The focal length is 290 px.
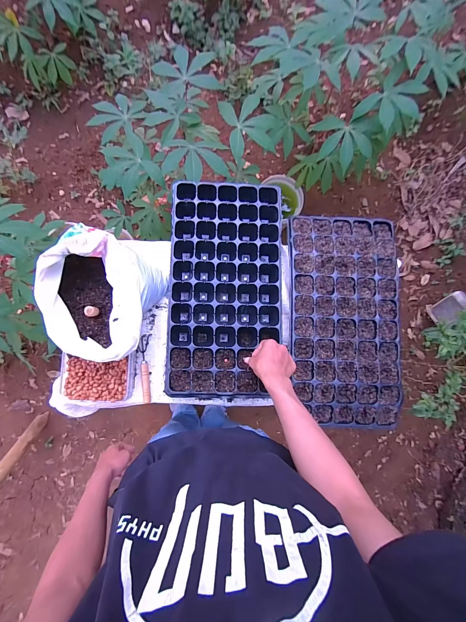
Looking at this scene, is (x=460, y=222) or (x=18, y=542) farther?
(x=460, y=222)

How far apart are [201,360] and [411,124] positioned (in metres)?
1.645

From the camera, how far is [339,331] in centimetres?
71.6

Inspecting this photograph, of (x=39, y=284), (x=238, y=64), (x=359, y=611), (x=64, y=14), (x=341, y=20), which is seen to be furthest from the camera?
(x=238, y=64)

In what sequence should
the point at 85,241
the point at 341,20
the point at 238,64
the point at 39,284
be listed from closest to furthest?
the point at 39,284
the point at 85,241
the point at 341,20
the point at 238,64

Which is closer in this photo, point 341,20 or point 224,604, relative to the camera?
point 224,604

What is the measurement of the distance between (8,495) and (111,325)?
1258 millimetres

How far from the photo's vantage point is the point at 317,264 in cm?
73.7

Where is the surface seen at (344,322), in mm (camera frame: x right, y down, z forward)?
(265, 33, 721)

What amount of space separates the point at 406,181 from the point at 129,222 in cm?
142.3

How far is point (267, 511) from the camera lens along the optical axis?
0.295 meters

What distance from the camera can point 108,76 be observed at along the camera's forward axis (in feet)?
4.960

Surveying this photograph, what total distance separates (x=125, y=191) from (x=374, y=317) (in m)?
0.778

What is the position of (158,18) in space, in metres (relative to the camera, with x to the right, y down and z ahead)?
(-0.389, -1.466, 1.572)

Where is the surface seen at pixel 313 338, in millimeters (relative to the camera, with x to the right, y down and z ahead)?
(187, 71, 703)

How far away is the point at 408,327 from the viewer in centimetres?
157.3

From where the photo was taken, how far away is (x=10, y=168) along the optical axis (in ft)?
4.375

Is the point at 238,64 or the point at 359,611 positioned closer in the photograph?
the point at 359,611

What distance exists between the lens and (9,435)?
4.063 ft

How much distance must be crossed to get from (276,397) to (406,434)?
1541mm

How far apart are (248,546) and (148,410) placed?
1229mm

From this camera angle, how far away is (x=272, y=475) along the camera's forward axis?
0.368 meters

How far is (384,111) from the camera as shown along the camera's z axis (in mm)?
941
